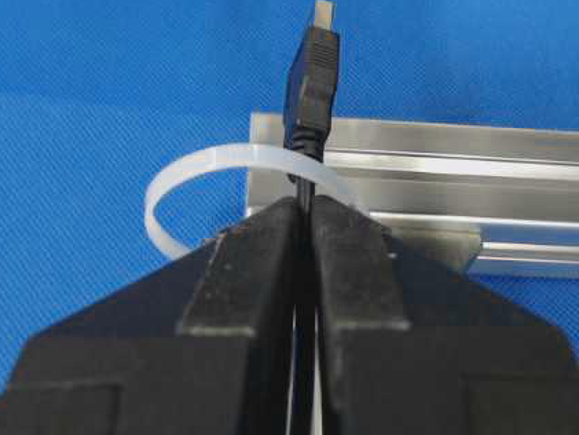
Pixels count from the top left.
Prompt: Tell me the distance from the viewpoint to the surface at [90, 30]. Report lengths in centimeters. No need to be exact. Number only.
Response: 27

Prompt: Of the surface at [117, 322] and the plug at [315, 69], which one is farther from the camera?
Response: plug at [315, 69]

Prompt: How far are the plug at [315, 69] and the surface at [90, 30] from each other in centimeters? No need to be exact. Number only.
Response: 14

